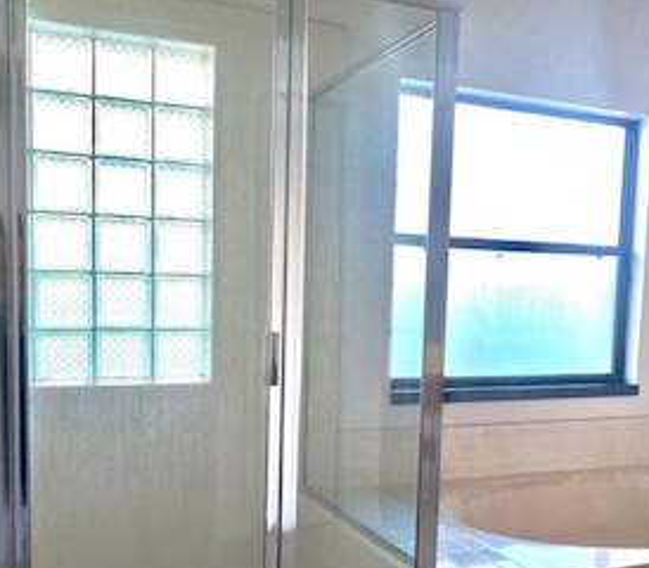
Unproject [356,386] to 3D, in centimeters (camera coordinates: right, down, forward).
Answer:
(10, 35, 239)

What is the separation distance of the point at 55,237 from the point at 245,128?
629mm

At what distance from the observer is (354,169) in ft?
7.66

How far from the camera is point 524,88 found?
2.87 metres

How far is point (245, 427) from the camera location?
2174 mm

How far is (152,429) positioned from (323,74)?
1.20 meters

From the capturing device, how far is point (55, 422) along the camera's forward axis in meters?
2.09

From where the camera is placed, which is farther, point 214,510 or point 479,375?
point 479,375

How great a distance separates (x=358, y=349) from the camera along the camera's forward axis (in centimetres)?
237

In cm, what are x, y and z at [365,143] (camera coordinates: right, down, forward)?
(13, -44, 235)

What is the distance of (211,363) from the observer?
7.46 ft

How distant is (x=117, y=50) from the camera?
7.14 ft

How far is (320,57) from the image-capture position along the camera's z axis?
7.01 ft

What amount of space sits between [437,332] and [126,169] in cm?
103

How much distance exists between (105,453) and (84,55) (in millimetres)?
1161

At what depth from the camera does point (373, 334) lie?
237 cm

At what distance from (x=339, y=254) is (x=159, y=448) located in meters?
0.84

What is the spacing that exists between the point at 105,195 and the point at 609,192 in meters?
2.14

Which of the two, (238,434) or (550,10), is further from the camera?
(550,10)

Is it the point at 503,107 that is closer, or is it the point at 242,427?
the point at 242,427

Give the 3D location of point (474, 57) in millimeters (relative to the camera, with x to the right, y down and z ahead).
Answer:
(556, -825, 2783)
